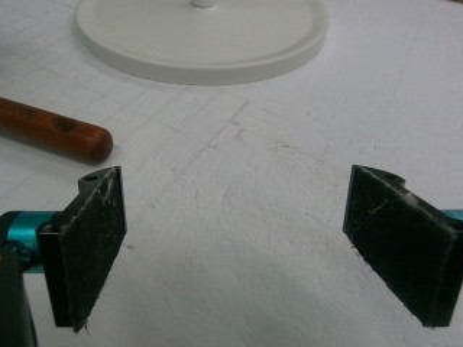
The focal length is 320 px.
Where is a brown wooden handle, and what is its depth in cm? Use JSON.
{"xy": [68, 136], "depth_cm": 14.8}
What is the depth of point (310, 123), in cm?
18.0
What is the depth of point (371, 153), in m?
0.17
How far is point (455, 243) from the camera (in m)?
0.06
